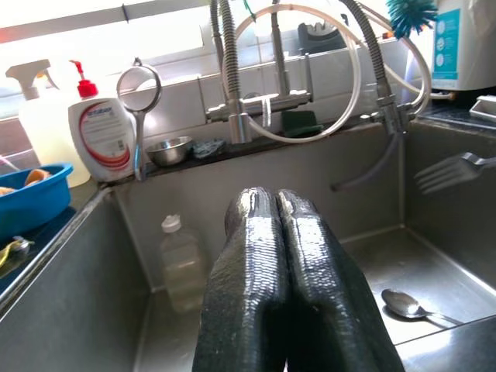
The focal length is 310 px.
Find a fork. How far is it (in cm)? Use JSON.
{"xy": [467, 170], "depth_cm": 43.2}
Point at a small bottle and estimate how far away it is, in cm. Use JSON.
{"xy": [184, 277], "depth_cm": 51.1}
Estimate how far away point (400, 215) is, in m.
0.615
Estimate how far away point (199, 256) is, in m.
0.519
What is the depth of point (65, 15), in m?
0.494
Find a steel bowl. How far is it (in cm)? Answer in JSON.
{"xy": [167, 153], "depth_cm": 51.3}
